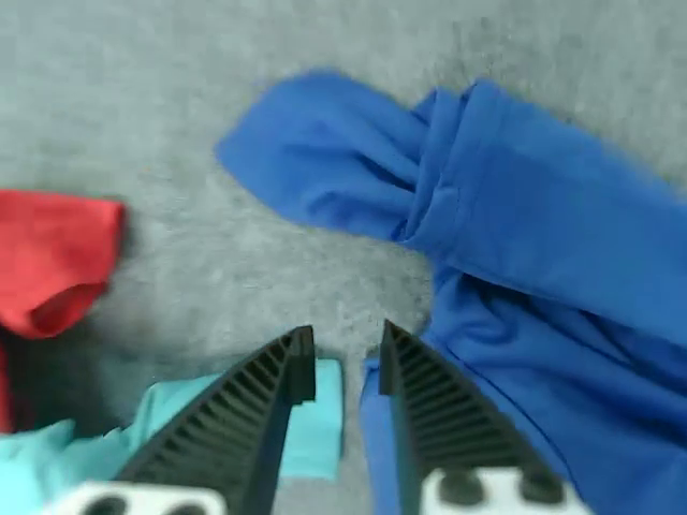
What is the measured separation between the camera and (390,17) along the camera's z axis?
0.261m

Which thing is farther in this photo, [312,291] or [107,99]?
[107,99]

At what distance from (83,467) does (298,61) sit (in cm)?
21.4

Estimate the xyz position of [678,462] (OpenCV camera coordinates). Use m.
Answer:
(0.148, 0.090, 0.211)

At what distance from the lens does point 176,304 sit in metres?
0.253

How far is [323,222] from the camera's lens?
0.805 ft

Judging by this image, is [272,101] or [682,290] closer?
[682,290]

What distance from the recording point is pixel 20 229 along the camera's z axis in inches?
8.64

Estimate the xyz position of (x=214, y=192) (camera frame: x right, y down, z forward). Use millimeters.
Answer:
(-68, -35, 259)

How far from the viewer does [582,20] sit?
252mm

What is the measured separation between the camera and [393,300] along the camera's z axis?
0.799 feet

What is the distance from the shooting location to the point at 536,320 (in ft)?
0.728

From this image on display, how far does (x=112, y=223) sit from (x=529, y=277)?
0.206 metres

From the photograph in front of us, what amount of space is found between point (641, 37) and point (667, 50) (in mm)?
15

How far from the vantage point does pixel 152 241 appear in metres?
0.258

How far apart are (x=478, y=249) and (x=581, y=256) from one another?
0.145ft
